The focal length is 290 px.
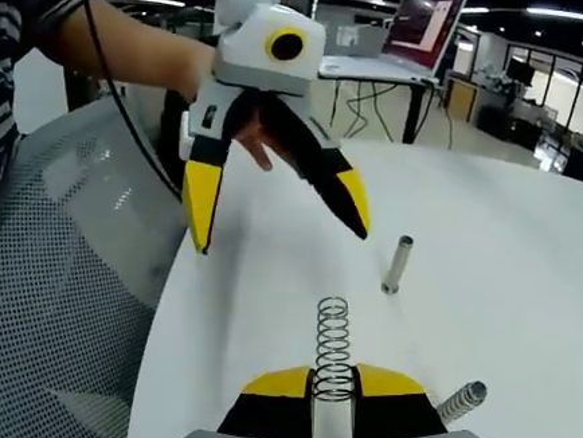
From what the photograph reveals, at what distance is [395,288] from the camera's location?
23.4 centimetres

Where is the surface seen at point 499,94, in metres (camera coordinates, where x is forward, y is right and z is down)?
(3.649, 3.504, -2.302)

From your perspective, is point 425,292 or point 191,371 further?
point 425,292

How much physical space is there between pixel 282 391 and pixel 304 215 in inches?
10.17

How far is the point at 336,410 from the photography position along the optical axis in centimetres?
15.2

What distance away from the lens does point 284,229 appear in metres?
0.312

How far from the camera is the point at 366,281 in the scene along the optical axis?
0.813ft

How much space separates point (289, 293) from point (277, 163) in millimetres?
268

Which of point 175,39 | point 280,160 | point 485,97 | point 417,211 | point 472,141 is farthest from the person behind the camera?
point 485,97

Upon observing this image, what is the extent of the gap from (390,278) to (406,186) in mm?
224

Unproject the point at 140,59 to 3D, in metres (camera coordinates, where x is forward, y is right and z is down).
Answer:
(0.225, -0.156, -0.162)

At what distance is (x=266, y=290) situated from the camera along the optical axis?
0.785ft

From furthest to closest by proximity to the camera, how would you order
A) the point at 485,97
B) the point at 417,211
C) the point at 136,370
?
the point at 485,97 > the point at 417,211 > the point at 136,370

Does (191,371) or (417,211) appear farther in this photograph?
(417,211)

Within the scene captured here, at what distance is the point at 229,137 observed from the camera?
0.600 feet

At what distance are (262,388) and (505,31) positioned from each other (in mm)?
6978

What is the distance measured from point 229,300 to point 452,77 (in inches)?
221.79

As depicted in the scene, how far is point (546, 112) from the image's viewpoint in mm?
3351

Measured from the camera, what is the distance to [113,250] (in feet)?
0.721

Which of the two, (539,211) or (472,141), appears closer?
(539,211)

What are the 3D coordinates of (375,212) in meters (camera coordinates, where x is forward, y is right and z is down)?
(0.343, 0.104, -0.008)

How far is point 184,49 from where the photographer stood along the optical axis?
0.225 meters

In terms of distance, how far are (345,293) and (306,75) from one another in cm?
18.2
